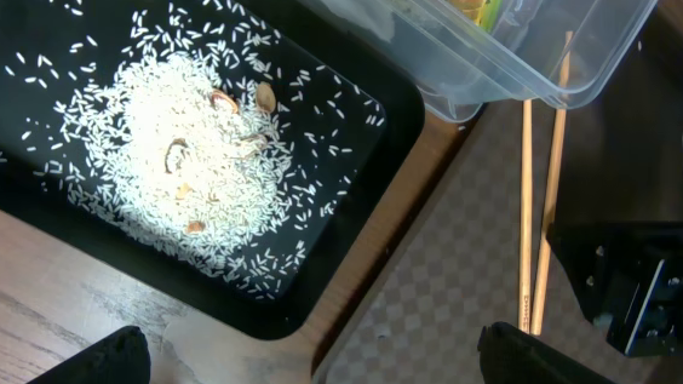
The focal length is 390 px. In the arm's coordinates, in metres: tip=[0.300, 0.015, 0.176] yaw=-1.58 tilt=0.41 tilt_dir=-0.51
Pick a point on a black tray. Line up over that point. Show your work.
Black tray: at (267, 319)
Spot straight below the gripper: (256, 228)
Error right in the image ≈ 0.006 m
Error up in the image ≈ -0.060 m
Image right, in the arm's axes = (cos(yaw), sin(yaw)) = (cos(-1.58), sin(-1.58)) = (-0.009, -1.000)
Image up, in the arm's axes = (-sin(yaw), cos(yaw)) = (1.000, -0.009)
Move = error right × image right + error up × image up = 0.006 × (-0.009, -1.000) + (-0.060) × (1.000, -0.009) = (-0.060, -0.005) m
New position = tip + move = (0.300, 0.015) + (-0.060, -0.005) = (0.240, 0.010) m
Length of the move = √((-0.060)² + (-0.005)²) = 0.060 m
Lined up already (within 0.02 m)? 0.060 ≥ 0.02, so no
